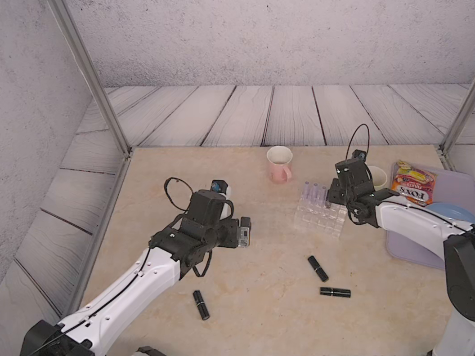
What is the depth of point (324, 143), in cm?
126.5
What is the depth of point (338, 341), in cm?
82.0
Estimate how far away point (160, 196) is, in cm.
110.4
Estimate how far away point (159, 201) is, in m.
1.093
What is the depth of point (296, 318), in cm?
85.0
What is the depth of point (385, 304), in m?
0.871
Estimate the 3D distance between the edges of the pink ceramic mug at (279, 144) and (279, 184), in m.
0.128
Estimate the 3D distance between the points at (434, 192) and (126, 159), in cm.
107.4
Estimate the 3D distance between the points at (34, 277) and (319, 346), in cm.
68.8
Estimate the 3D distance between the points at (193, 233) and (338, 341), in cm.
46.7
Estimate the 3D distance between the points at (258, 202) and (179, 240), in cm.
50.9
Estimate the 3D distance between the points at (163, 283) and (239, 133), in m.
0.762
